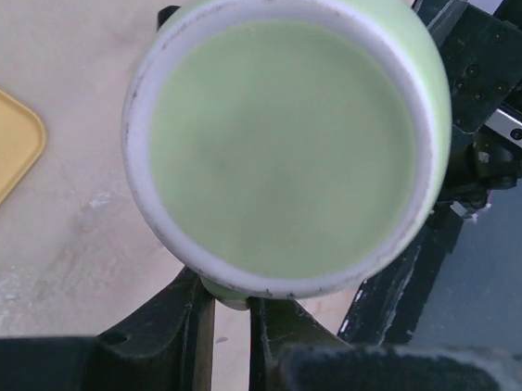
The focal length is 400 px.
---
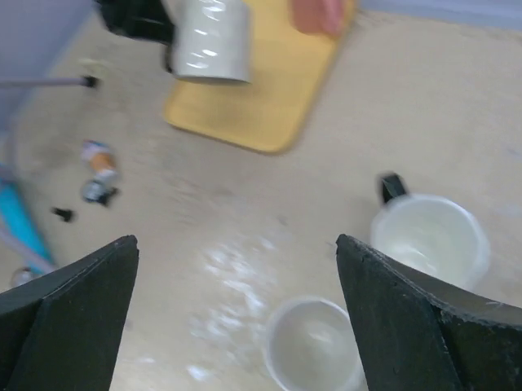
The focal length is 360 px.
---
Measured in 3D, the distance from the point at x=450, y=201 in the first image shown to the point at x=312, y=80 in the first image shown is 647 mm.
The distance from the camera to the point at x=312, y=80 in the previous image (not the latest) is 63 mm.
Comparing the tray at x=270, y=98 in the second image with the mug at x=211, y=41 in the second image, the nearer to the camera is the mug.
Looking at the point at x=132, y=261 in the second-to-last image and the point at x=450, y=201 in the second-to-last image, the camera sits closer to the point at x=132, y=261 in the second-to-last image.
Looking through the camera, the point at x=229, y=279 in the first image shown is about 81 mm away.
